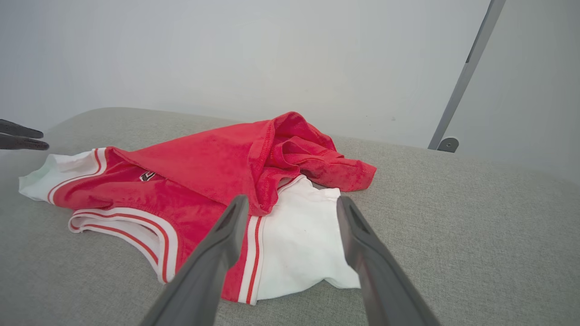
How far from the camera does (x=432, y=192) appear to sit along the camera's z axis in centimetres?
28.6

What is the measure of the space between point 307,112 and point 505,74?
444 mm

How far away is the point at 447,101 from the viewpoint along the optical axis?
1.601 ft

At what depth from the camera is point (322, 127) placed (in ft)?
2.05

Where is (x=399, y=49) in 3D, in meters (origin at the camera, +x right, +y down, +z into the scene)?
(0.229, -0.273, 0.455)

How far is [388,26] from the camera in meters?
0.44

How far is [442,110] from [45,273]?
0.73 meters

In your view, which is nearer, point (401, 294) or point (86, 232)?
point (401, 294)

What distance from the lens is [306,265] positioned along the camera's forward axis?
0.652ft

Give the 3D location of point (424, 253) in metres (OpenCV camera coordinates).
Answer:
(0.138, 0.075, 0.224)

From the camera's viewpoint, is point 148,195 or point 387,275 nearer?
point 387,275

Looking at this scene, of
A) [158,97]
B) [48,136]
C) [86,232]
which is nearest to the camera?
[86,232]

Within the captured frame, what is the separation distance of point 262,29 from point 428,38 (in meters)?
0.36

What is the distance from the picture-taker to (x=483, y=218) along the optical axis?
0.838 feet

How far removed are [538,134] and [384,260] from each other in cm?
72.6

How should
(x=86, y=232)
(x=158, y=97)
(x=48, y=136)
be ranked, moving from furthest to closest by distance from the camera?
(x=158, y=97)
(x=48, y=136)
(x=86, y=232)

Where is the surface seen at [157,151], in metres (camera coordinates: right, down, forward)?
(-0.188, -0.041, 0.311)

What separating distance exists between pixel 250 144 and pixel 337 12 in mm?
385

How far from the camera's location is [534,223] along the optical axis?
249mm

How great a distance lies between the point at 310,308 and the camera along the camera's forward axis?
0.19 meters

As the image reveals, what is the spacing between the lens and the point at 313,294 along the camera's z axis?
19.9cm

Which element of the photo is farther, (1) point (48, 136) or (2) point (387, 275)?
(1) point (48, 136)

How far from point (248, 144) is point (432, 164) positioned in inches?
10.85
